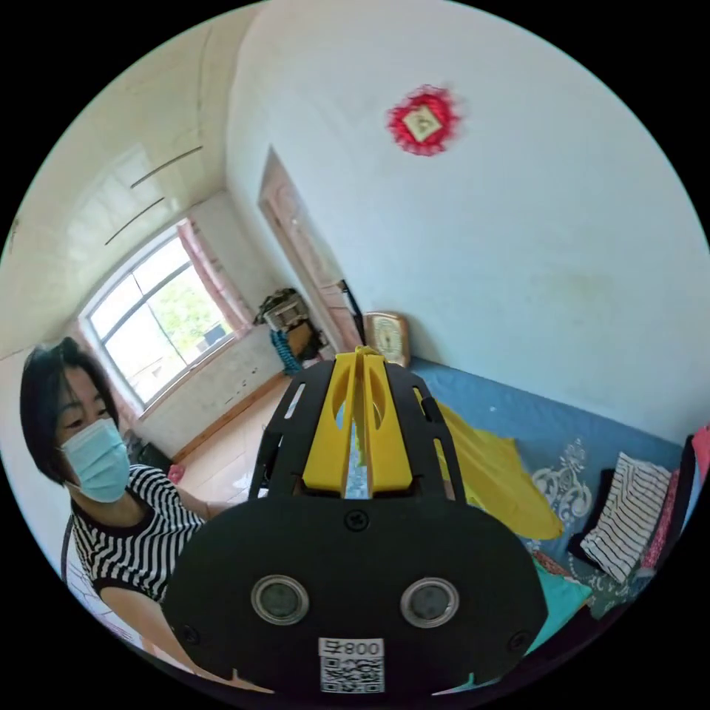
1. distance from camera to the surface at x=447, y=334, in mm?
1097mm.
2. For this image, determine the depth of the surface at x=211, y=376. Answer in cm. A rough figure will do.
337cm.
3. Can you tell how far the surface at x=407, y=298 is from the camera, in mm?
1199mm.
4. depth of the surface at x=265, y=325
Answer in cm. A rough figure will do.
362cm.
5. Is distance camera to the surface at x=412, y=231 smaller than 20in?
No.
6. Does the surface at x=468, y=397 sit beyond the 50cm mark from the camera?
Yes.
